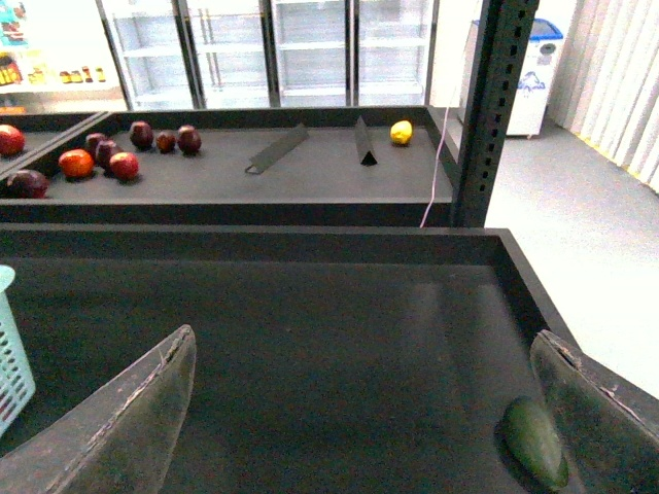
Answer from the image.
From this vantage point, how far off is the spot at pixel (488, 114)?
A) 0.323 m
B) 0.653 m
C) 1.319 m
B) 0.653 m
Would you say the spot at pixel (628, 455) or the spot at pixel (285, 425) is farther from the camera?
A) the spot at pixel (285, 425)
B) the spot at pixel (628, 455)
A) the spot at pixel (285, 425)
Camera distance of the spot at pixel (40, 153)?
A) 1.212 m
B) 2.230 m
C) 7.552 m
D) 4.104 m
A) 1.212 m
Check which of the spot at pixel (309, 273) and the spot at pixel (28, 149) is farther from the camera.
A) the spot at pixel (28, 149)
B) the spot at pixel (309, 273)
A) the spot at pixel (28, 149)
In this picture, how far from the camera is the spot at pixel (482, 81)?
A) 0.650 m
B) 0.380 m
A) 0.650 m
